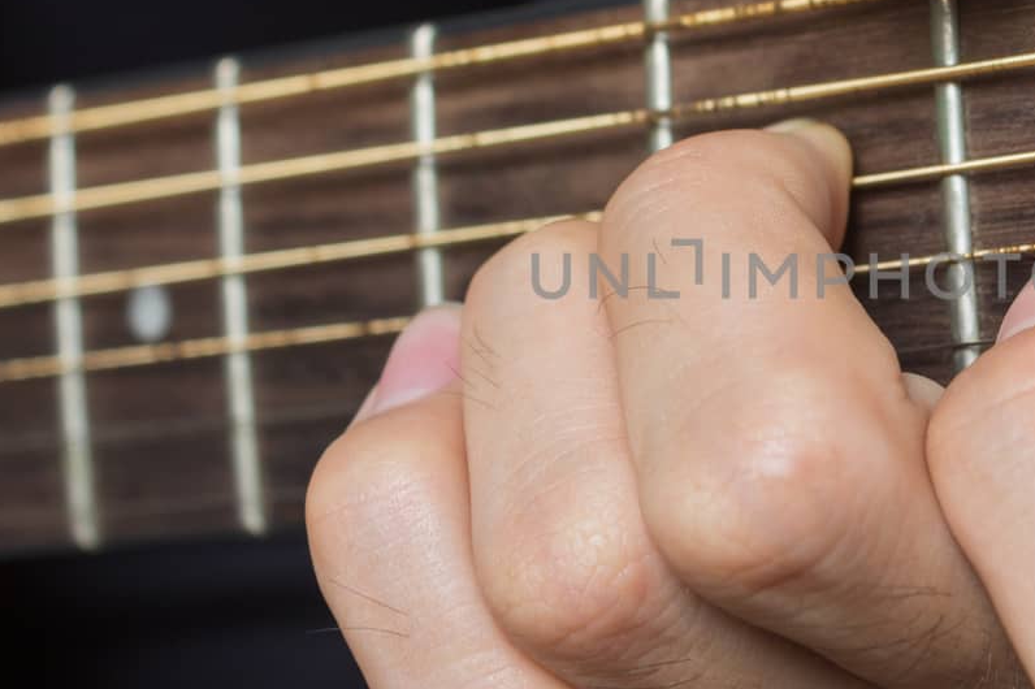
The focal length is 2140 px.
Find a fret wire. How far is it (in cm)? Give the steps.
Location: (238, 308)
Opposite edges: (221, 59), (250, 532)
Apparent size = sqrt((250 - 221)^2 + (532 - 59)^2) = 474 px
True size: about 4.9 cm
Depth = focal length * true size / apparent size = 2140 * 4.9 / 474 = 22.1 cm
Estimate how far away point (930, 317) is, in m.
0.181
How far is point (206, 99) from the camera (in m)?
0.224
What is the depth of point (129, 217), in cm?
23.1
